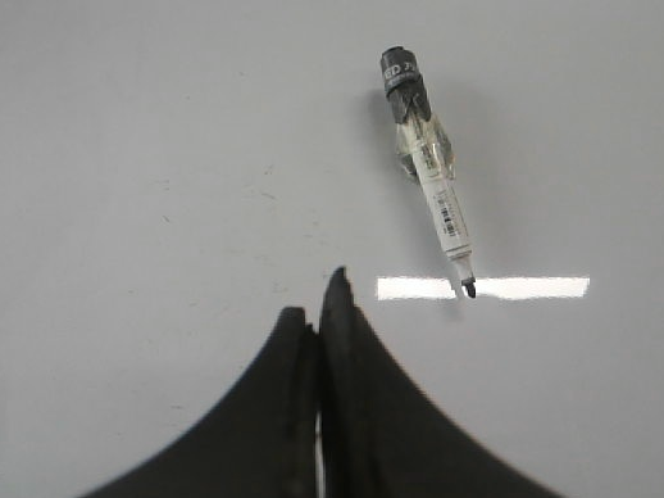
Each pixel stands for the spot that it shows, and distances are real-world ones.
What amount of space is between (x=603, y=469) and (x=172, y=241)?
0.249m

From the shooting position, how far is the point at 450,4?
0.359m

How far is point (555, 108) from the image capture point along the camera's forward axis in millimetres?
349

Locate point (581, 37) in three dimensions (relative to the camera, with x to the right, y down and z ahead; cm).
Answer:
(14.2, -12.0, 35.4)

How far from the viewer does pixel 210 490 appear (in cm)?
6.2

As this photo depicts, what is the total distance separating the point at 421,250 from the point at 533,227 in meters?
0.062

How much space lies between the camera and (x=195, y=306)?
0.338m

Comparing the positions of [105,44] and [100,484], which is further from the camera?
[105,44]

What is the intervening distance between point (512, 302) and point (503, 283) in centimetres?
1.1

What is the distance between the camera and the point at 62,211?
1.136ft

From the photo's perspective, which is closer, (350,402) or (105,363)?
(350,402)

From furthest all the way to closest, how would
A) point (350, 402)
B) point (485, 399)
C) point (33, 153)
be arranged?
point (33, 153)
point (485, 399)
point (350, 402)

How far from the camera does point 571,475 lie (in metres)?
0.323

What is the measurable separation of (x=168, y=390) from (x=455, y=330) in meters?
0.152

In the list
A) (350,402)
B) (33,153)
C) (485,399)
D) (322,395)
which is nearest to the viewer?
(350,402)

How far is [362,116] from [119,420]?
207 millimetres

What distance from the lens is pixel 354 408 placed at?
0.280ft

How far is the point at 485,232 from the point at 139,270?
7.40 inches

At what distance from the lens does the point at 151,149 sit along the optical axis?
1.151 ft

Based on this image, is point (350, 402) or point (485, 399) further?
point (485, 399)

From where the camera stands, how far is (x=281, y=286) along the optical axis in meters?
0.338

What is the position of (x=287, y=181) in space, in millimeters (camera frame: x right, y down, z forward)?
(-25, -37, 347)

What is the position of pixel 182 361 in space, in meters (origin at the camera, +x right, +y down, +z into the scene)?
(-0.078, 0.058, 0.334)
